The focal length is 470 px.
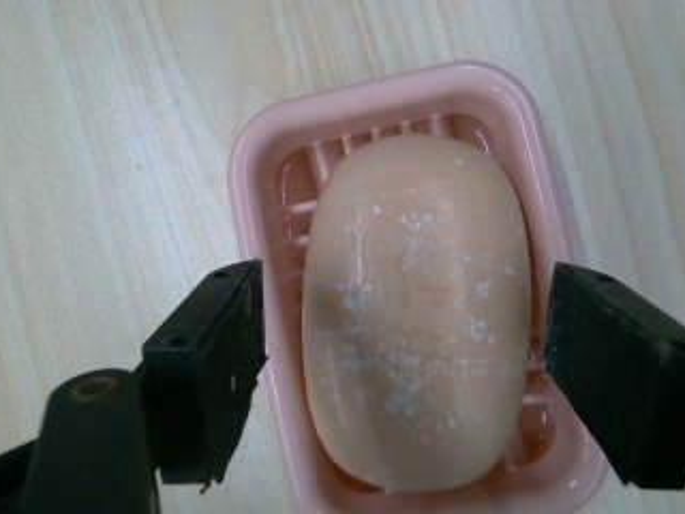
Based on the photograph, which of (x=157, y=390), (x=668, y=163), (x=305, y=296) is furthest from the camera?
(x=668, y=163)

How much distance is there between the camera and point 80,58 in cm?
16.7

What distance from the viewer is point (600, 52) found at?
14.9 centimetres

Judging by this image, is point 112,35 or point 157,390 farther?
point 112,35

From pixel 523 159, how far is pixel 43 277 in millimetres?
163

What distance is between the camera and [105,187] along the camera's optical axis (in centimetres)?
16.5

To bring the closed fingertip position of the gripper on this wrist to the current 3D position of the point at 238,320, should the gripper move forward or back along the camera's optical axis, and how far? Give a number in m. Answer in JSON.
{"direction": "back", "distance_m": 0.034}

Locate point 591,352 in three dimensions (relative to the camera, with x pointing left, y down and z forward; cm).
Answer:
(-4.2, 1.6, 7.7)

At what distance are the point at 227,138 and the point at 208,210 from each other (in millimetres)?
26

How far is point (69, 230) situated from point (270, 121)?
3.56 inches

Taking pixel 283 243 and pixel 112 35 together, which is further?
pixel 112 35

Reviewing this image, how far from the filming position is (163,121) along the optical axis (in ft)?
0.536

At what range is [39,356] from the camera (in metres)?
0.166

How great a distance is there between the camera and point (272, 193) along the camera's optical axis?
12.9 centimetres

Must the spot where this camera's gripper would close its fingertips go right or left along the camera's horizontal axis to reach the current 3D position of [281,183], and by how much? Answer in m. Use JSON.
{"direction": "left", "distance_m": 0.030}

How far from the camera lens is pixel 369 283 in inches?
4.40

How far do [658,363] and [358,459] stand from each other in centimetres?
7.8

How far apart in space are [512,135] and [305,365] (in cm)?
8.1

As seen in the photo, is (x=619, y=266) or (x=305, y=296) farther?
(x=619, y=266)

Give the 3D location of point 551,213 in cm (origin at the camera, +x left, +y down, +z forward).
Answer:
(-5.4, -1.1, 11.9)

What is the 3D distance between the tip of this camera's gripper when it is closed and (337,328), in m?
0.018

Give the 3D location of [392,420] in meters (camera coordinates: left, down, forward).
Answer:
(-0.012, 0.039, 0.112)

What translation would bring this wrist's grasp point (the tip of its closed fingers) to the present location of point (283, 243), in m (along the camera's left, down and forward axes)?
(0.029, -0.010, 0.017)

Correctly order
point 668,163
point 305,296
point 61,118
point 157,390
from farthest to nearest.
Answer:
point 61,118, point 668,163, point 305,296, point 157,390

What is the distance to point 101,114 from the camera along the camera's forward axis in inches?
6.52

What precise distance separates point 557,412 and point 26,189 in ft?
0.620

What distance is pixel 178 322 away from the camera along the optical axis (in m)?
0.071
